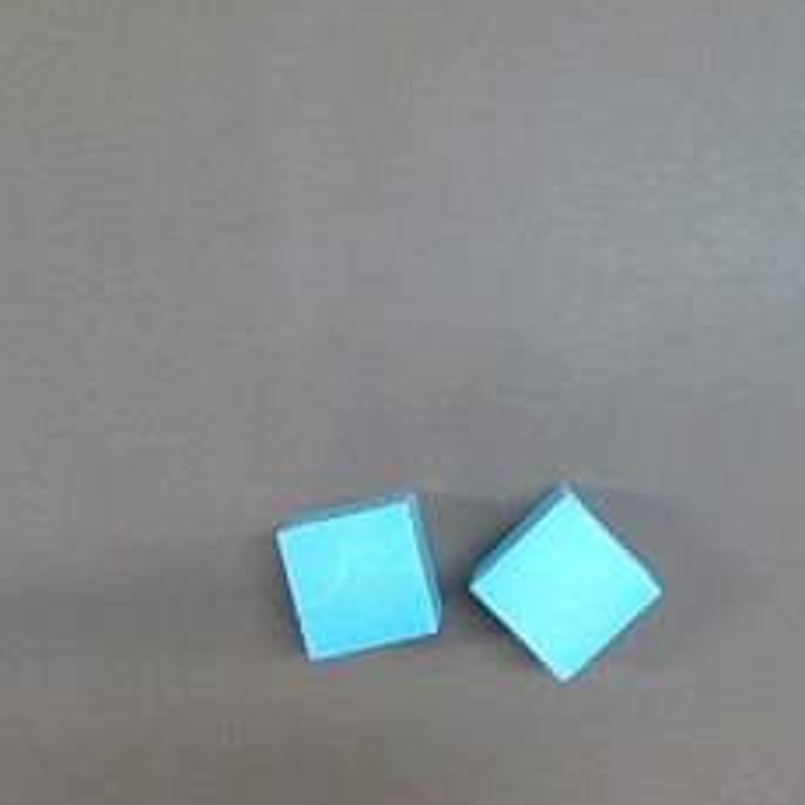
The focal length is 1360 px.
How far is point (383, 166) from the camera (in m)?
0.63
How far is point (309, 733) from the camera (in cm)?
67.3
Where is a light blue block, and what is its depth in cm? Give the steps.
Location: (561, 579)
Opposite edges: (513, 532), (617, 636)
Apparent size = √((617 - 513)² + (636 - 532)²) = 147 px
Physical size ≈ 6.5 cm
Distance = focal length · physical size / apparent size = 1360 · 6.5 / 147 = 60.1 cm
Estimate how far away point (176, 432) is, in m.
0.65
